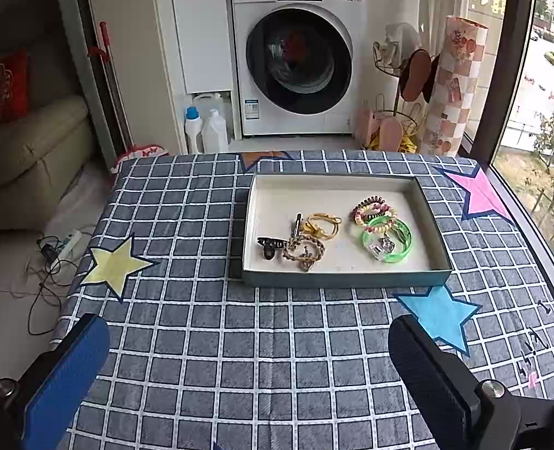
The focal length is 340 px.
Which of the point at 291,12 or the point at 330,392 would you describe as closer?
the point at 330,392

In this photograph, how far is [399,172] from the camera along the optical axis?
0.63m

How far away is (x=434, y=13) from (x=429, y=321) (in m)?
1.41

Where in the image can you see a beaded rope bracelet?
(303, 252)

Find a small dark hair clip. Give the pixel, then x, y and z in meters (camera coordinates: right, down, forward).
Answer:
(270, 246), at (-0.010, 0.031, 0.478)

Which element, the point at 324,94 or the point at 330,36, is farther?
the point at 324,94

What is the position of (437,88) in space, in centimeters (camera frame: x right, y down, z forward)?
(62.3, -51.3, 111.2)

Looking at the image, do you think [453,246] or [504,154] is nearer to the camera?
[453,246]

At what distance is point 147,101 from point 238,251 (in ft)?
3.30

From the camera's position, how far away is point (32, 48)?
114.7 centimetres

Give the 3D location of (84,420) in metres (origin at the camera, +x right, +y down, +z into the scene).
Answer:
(-0.221, 0.233, 0.299)

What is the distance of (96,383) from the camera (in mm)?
336

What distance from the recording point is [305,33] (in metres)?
1.26

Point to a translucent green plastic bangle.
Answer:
(388, 241)

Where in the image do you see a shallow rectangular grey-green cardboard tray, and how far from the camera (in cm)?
(346, 279), 42.9 cm

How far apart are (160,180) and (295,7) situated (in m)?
1.04

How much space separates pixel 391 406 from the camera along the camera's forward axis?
326 millimetres

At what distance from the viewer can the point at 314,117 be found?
64.92 inches

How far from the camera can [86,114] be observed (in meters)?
1.24

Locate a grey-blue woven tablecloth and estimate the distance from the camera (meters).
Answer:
[245, 365], 0.368 meters

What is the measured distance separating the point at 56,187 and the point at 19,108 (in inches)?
21.32

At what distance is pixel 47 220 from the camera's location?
1124 mm
